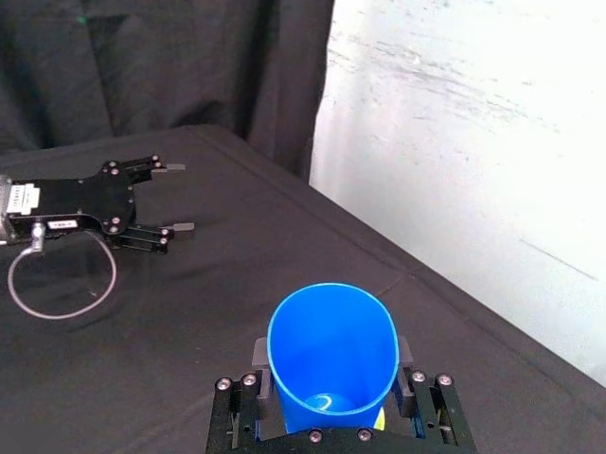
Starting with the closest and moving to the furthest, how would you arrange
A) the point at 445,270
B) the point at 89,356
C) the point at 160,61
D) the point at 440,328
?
the point at 89,356, the point at 440,328, the point at 160,61, the point at 445,270

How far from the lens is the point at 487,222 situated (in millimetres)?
679

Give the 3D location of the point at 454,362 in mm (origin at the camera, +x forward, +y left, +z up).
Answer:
(369, -147, -129)

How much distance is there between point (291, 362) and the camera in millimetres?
189

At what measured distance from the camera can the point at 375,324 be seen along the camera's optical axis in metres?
0.175

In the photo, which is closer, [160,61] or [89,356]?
[89,356]

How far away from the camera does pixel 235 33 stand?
0.716 metres

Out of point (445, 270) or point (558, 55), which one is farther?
point (445, 270)

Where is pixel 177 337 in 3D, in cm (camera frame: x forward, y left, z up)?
(36.8, 12.8, -10.3)

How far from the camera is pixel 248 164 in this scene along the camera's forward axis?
683 millimetres

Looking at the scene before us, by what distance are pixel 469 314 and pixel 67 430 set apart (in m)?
0.399

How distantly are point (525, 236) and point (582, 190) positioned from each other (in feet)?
0.379

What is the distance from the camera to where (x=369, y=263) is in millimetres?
484

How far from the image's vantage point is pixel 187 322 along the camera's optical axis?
38.4cm

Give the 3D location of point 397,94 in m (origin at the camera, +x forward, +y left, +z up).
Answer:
(0.753, -0.183, 0.282)

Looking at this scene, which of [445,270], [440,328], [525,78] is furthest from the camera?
[445,270]

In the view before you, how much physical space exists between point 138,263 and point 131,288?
1.67 inches

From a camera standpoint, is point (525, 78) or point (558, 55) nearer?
point (558, 55)

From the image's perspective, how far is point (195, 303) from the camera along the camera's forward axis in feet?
1.332

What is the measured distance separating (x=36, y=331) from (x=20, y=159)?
410mm

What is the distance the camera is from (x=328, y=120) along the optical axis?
0.939 meters

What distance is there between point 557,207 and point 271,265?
45.6cm

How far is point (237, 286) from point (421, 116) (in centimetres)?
51.1
